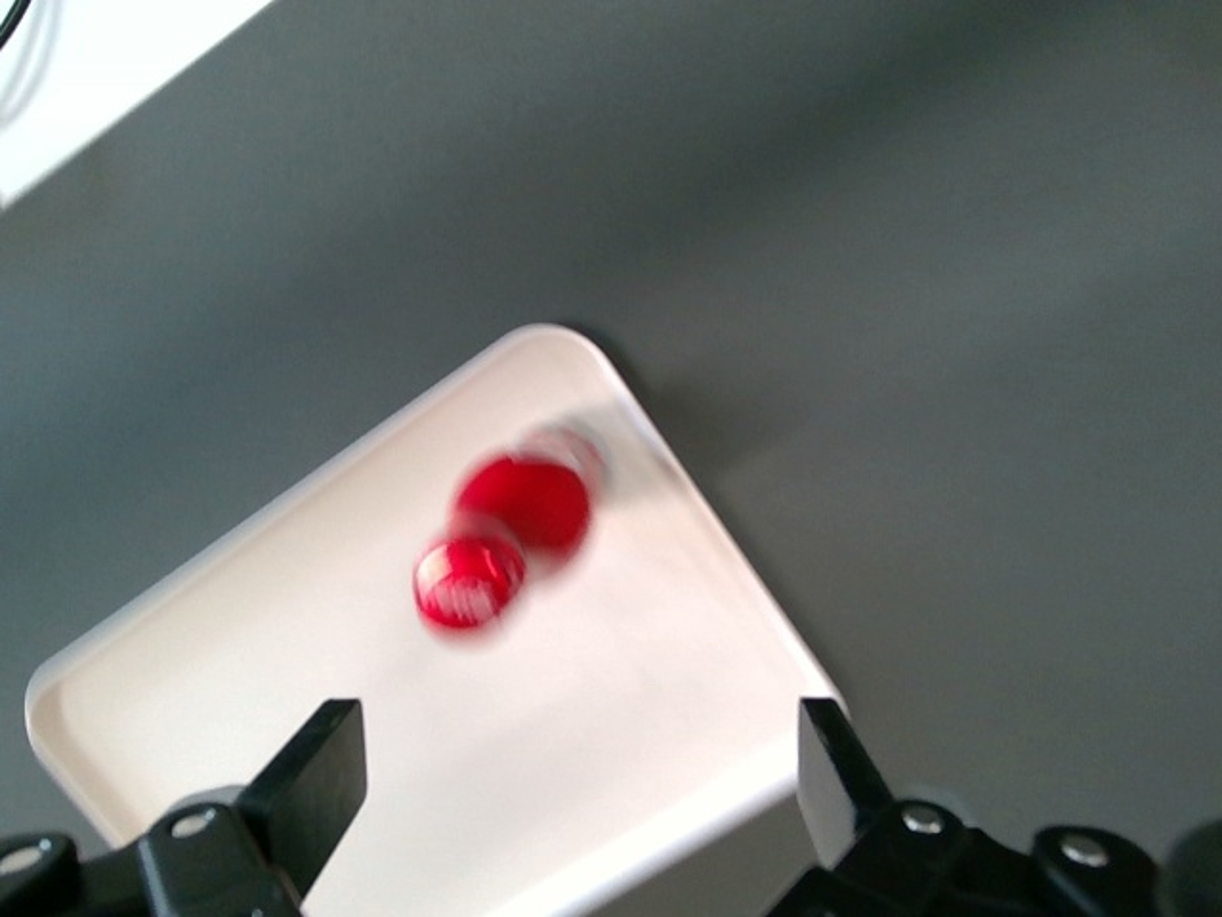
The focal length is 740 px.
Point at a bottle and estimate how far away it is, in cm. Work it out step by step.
Position in the image: (524, 505)
Opposite edges: (465, 477), (543, 574)
Size in pixels = sqrt((543 - 465)^2 + (574 - 477)^2) = 124 px
Real size: about 4.5 cm
Depth = focal length * real size / size in pixels = 740 * 4.5 / 124 = 26.9 cm
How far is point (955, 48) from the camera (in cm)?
33.1
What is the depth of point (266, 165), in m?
0.349
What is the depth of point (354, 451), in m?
0.368
